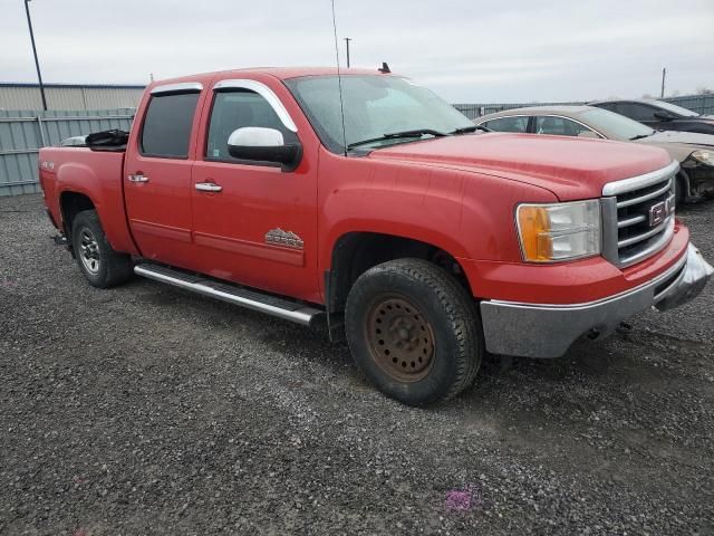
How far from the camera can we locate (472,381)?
3.36 meters

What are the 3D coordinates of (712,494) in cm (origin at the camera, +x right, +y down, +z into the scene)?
(149, 95, 247)

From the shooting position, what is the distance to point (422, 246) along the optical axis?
3330 mm

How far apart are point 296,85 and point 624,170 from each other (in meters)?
2.03

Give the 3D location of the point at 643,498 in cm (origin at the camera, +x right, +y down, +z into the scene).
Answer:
(120, 96, 247)

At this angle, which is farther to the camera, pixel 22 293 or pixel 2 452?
pixel 22 293

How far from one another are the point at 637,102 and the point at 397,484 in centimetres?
1062

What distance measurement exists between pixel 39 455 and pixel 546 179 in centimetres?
284

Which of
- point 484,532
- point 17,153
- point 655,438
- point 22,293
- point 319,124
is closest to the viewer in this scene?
point 484,532

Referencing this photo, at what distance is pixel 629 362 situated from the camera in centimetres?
369

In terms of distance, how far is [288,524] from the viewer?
2418mm

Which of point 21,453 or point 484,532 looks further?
point 21,453

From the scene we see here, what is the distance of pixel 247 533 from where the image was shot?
238cm

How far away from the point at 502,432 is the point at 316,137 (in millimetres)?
1938

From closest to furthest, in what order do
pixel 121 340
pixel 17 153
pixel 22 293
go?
pixel 121 340
pixel 22 293
pixel 17 153

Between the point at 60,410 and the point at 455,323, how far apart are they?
2331mm

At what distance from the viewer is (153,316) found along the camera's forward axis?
16.5ft

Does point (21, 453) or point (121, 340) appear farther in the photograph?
point (121, 340)

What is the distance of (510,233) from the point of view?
8.79 ft

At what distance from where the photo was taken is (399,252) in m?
3.55

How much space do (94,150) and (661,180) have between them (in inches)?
181

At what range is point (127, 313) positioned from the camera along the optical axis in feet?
16.9

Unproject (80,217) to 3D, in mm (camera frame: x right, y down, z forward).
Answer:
(-2701, -497, 5777)
